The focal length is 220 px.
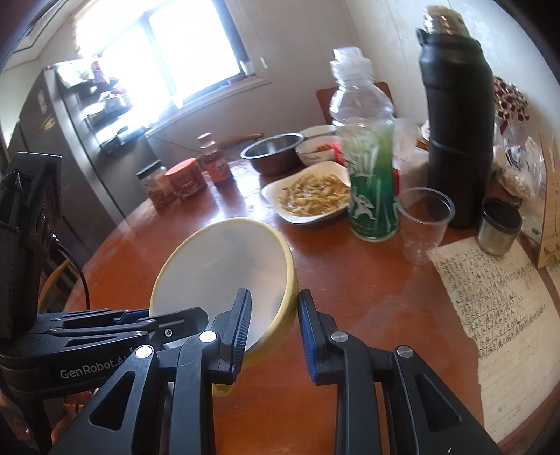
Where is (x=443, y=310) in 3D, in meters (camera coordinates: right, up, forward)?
(0.174, -0.075, 0.166)

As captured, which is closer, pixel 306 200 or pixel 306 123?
pixel 306 200

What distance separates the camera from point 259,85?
1076mm

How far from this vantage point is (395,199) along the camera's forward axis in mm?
231

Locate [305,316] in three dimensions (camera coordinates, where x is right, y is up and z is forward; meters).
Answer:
(0.014, -0.037, 0.098)

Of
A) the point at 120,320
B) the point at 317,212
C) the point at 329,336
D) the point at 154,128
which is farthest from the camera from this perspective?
the point at 154,128

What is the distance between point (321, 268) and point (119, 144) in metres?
1.154

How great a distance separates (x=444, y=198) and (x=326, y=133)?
0.390 m

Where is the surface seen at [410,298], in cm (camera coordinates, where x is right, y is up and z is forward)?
(14.4, -6.4, 19.3)

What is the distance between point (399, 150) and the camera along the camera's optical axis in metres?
0.264

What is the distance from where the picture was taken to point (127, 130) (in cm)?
86.3

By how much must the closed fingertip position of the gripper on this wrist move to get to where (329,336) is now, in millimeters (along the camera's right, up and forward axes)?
(21, -4, -47)

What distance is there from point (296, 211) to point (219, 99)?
47.62 inches

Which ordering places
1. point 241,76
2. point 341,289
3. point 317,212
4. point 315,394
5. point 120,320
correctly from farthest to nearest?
point 241,76 → point 317,212 → point 341,289 → point 315,394 → point 120,320

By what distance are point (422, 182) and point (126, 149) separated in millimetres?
1434

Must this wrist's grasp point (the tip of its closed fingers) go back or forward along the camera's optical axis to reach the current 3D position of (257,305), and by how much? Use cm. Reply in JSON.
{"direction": "forward", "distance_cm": 2.7}

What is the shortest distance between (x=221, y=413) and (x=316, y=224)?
0.286 metres

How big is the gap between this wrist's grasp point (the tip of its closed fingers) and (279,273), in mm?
24

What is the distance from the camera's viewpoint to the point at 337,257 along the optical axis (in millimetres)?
271

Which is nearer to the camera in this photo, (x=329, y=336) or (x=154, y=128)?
(x=329, y=336)

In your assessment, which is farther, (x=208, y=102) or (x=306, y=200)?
(x=208, y=102)

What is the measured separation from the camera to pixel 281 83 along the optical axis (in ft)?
3.510

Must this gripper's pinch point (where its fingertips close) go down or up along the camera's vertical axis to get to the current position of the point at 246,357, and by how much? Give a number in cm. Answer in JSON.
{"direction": "down", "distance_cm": 2.3}

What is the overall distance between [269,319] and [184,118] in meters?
1.478

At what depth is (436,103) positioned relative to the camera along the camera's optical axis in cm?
16.0

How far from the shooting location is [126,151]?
1.007 metres

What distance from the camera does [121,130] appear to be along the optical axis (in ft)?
2.752
